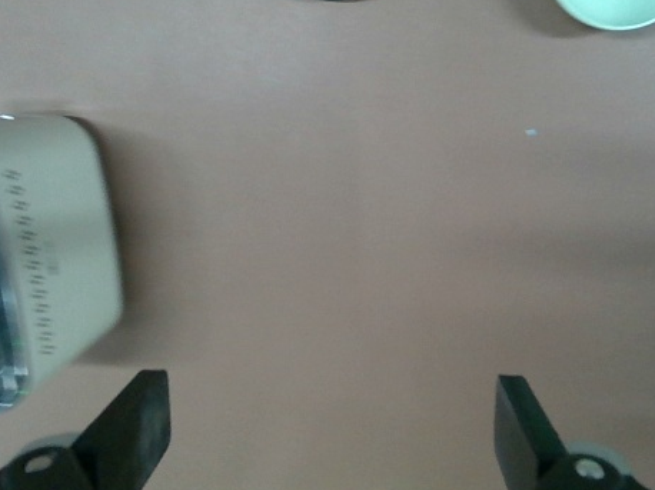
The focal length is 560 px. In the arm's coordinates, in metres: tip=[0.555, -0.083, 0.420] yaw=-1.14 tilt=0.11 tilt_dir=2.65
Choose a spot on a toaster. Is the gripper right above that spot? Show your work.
Toaster: at (15, 253)
Going straight down, the gripper lands at: (394, 192)
Gap right in the picture ≈ -0.309 m
Gap up in the picture ≈ -0.025 m
Picture right, in the arm's axes = (cos(yaw), sin(yaw)) = (cos(-1.14), sin(-1.14)) = (0.418, -0.909)
Picture up, in the arm's axes = (-sin(yaw), cos(yaw)) = (0.909, 0.418)
Move = gap right × picture right + gap up × picture up = -0.309 × (0.418, -0.909) + (-0.025) × (0.909, 0.418) = (-0.152, 0.270) m
New position = tip + move = (0.555, -0.083) + (-0.152, 0.270) = (0.403, 0.187) m
Length of the move = √((-0.152)² + 0.270²) = 0.310 m
Lined up (within 0.02 m)? 0.310 ≥ 0.02, so no
